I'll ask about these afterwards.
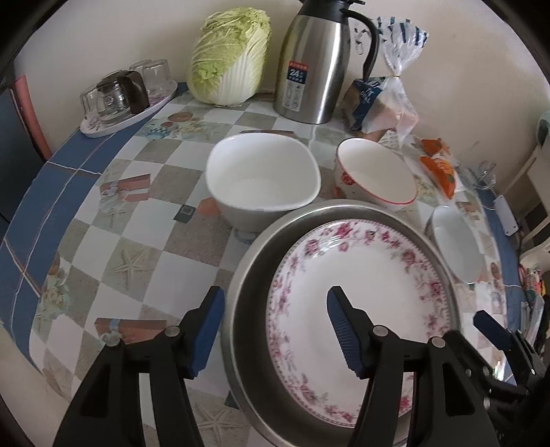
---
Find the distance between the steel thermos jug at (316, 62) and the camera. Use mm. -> 257 millimeters
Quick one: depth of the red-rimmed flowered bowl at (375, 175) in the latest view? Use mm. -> 278 millimeters
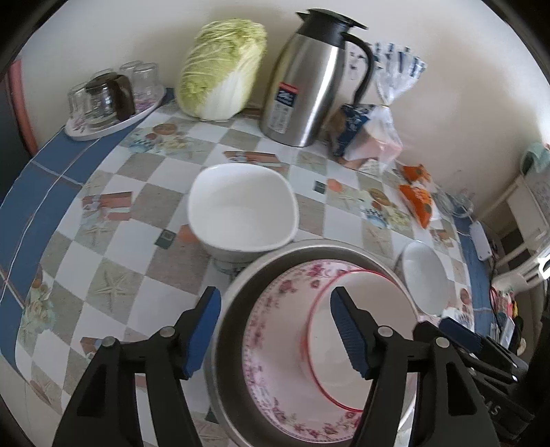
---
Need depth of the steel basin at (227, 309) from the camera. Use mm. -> 154 millimeters
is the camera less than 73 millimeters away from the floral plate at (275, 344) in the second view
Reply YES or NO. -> NO
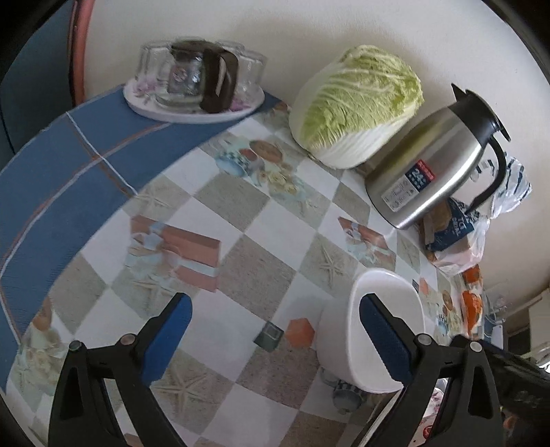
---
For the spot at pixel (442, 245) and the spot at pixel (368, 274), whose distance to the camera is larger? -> the spot at pixel (442, 245)
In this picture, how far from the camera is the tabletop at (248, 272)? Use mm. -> 193 millimeters
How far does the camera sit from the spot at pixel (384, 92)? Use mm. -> 182 millimeters
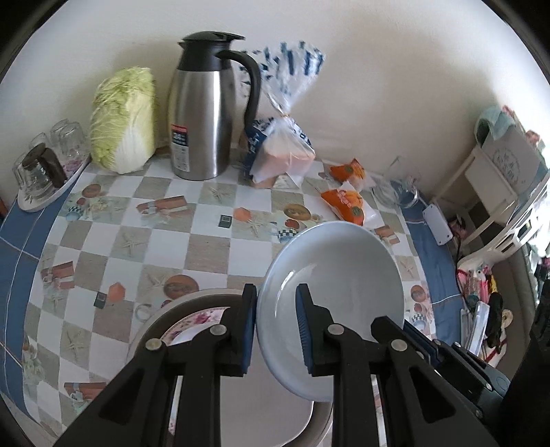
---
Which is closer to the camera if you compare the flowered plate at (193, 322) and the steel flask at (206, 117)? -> the flowered plate
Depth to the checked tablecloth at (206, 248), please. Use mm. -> 315 millimeters
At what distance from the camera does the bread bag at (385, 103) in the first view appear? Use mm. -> 268 millimeters
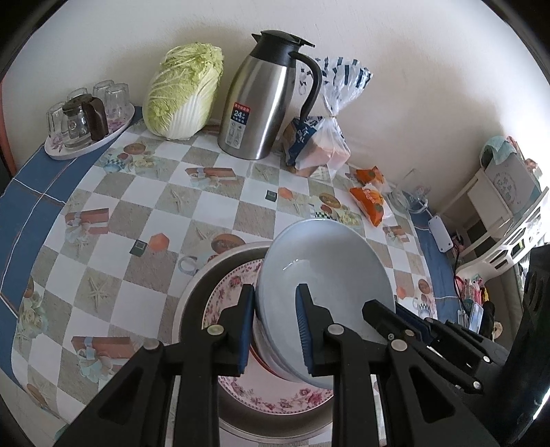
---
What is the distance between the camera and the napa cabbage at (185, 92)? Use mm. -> 285 millimeters
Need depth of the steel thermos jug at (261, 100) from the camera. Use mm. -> 329 millimeters
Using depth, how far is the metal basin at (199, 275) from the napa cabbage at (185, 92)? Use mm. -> 315 millimeters
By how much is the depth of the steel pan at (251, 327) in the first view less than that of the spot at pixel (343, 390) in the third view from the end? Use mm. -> 36 millimeters
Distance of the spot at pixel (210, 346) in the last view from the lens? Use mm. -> 69 millimeters
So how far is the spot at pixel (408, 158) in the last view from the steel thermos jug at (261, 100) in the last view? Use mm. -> 488 millimeters
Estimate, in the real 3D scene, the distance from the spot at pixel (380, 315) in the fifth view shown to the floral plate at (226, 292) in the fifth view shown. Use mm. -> 155 millimeters
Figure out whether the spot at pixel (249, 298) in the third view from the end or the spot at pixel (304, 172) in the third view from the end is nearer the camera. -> the spot at pixel (249, 298) in the third view from the end
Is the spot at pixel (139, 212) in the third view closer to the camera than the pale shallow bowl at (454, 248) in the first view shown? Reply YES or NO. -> YES
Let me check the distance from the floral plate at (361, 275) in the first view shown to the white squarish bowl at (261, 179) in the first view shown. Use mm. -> 170 millimeters
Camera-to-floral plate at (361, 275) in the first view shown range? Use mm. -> 189 millimeters
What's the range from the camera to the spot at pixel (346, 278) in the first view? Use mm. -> 186 millimeters
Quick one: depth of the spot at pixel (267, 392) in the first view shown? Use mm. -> 106 millimeters
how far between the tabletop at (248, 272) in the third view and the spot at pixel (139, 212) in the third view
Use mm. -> 123 millimeters
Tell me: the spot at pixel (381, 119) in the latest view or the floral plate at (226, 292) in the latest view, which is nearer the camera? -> the floral plate at (226, 292) in the latest view
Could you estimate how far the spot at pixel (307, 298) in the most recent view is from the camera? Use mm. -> 105 millimeters
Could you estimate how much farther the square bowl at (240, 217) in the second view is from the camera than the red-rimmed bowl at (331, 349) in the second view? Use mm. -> 81 millimeters
